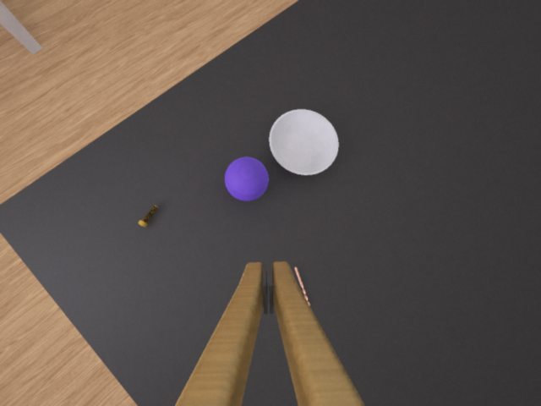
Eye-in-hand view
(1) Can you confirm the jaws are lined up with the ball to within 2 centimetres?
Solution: no
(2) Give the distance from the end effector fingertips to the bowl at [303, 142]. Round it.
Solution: around 34 centimetres
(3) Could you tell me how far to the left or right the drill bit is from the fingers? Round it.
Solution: 5 centimetres to the right
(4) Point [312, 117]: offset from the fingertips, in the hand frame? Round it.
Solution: 8 centimetres to the right, 10 centimetres up, 34 centimetres forward
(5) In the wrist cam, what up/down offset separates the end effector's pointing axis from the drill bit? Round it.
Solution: 16 centimetres down
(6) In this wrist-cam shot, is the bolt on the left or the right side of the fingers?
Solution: left
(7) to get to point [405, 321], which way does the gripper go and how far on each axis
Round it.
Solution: 22 centimetres to the right, 22 centimetres down, 21 centimetres forward
